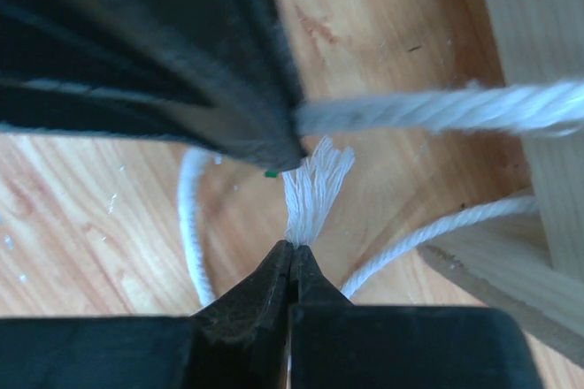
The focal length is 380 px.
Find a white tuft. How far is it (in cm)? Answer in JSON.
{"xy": [312, 180], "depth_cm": 14.2}
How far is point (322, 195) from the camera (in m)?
0.143
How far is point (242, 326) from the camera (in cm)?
7.0
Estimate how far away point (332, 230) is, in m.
0.182
